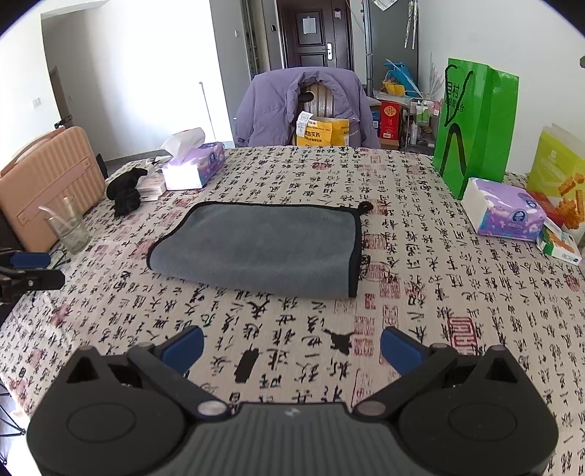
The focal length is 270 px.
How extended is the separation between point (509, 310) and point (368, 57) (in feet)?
10.04

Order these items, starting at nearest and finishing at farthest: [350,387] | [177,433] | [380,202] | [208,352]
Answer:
1. [177,433]
2. [350,387]
3. [208,352]
4. [380,202]

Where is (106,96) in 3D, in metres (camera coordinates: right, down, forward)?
(-2.527, -2.240, 2.478)

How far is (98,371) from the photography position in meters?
0.06

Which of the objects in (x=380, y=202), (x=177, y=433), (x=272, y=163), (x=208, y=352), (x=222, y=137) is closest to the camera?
(x=177, y=433)

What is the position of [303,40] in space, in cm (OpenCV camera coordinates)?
(16.0, -380.9, 348.0)

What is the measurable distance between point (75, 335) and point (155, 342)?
0.16 m

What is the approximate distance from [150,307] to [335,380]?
262 mm

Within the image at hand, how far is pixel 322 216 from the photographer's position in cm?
42.4

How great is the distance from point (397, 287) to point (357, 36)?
4.76 meters

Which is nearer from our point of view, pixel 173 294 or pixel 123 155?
pixel 173 294

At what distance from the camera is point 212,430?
0.05 meters

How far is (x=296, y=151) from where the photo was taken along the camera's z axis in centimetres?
66.7

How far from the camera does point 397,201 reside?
46.1 centimetres

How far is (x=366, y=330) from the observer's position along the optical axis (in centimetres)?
28.8

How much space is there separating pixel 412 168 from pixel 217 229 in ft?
1.47

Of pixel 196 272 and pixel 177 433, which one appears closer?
pixel 177 433

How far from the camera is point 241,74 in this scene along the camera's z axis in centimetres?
263.7

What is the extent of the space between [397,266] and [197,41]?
9.867ft

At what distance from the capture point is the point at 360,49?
3.30m

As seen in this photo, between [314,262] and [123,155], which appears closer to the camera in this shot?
[314,262]

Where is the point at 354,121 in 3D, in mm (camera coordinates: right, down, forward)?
(222, -517, 880)

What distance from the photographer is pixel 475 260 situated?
0.34 m
